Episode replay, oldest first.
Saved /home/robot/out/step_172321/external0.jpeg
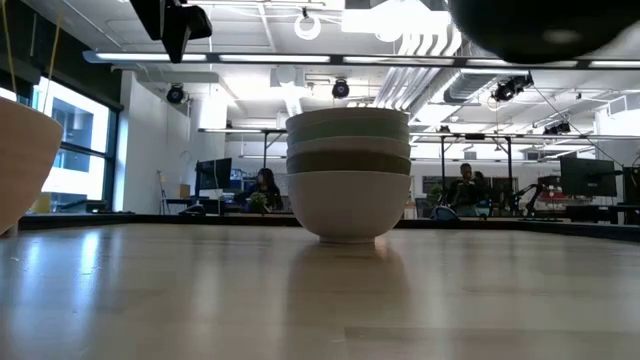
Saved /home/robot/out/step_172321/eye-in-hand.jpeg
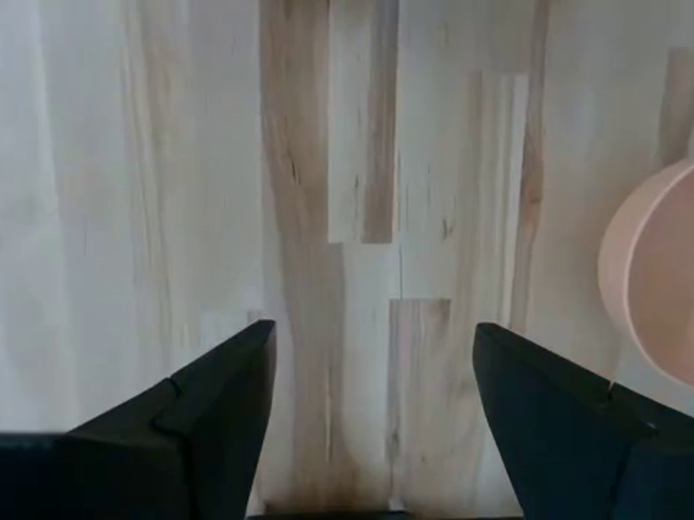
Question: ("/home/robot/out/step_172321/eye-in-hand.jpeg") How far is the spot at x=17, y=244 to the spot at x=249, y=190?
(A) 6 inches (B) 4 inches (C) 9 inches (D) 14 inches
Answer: (A)

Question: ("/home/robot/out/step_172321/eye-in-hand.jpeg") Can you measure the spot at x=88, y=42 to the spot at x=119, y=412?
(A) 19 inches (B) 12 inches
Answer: (B)

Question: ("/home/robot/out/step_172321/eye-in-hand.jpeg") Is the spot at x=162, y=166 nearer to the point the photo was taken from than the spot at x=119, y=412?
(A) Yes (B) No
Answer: (B)

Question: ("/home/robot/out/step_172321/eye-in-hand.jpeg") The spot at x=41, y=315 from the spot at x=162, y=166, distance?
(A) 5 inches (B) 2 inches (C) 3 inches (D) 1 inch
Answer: (A)

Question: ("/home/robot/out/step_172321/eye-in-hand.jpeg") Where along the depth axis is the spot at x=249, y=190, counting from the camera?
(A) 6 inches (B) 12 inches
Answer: (B)

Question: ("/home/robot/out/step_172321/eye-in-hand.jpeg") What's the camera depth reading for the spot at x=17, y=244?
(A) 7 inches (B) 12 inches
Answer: (B)

